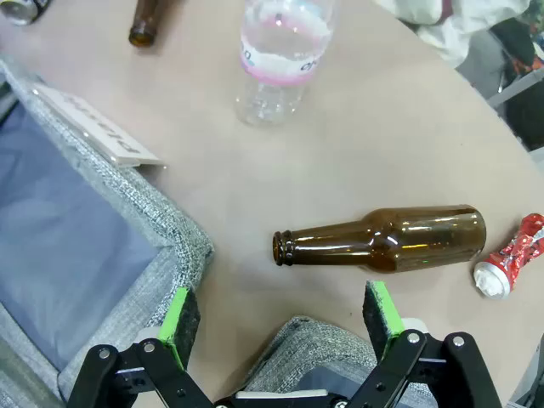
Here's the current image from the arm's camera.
[request] depth from camera for the brown bottle @ (383, 240)
(in inches) Leave out the unit.
[reply] 8.9
[request] The spot at (509, 39) or the crushed red can @ (510, 258): which one is farther away from the camera?
[reply] spot at (509, 39)
[request] what's the real distance the brown bottle @ (383, 240) to the spot at (311, 175)
(in inches) Leave out the unit.
[reply] 3.4
